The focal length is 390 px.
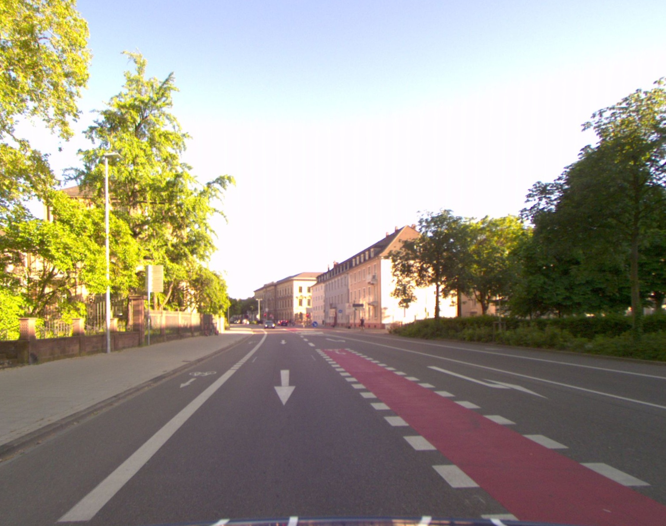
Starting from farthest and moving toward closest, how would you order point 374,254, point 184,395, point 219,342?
point 374,254, point 219,342, point 184,395

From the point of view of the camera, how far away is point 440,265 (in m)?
33.1

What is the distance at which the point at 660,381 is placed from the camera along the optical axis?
10538 mm

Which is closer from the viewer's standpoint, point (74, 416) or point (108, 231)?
point (74, 416)

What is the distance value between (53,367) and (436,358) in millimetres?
13493

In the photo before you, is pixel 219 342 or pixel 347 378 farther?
pixel 219 342

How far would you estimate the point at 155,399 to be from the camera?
303 inches

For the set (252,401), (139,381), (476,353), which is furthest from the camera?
(476,353)

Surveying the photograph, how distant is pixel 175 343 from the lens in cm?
2386

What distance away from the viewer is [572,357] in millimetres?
17394

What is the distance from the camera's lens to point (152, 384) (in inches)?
363

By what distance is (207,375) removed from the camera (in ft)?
37.1

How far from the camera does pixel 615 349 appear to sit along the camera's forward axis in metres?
16.2

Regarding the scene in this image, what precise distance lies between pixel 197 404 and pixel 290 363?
6803mm

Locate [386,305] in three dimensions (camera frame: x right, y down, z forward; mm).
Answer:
(7777, 6712, 61238)

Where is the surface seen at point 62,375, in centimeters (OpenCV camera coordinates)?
(-769, 312, 1005)

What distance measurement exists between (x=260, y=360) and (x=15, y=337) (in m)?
9.33

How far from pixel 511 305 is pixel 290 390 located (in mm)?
28793

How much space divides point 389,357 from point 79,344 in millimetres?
12207

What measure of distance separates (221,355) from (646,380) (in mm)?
15757

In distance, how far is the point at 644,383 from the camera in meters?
10.1

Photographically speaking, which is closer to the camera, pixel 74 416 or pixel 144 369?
pixel 74 416

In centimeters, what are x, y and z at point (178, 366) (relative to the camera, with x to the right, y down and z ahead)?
(-540, 356, 1281)
